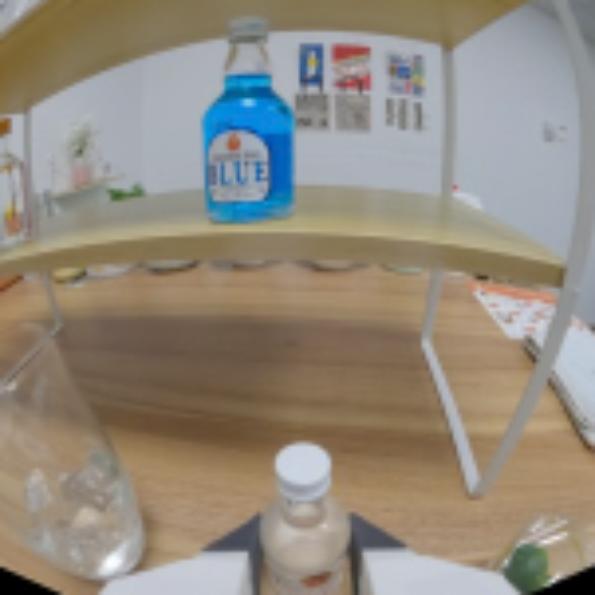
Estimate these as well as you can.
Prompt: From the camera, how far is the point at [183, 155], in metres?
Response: The point at [183, 155] sits about 1.839 metres away.

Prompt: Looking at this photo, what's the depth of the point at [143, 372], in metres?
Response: Its depth is about 0.307 metres.

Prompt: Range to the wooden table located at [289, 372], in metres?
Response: Close to 0.309 metres.

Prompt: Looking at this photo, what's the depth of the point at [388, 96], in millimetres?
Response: It's roughly 1603 millimetres from the lens.

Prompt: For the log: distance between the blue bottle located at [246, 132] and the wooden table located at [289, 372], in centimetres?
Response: About 22.9 centimetres apart.

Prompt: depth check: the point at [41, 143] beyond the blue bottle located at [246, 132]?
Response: yes

